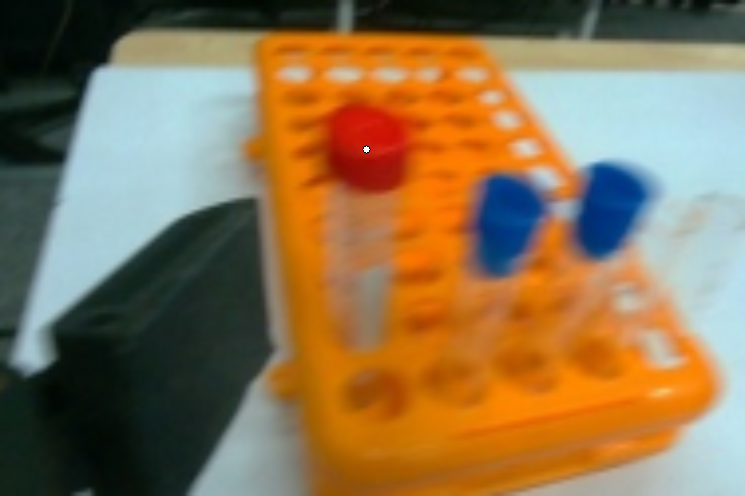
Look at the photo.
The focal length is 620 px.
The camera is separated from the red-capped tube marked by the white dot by 13.1 cm.
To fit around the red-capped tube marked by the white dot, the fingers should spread 1.6 cm.
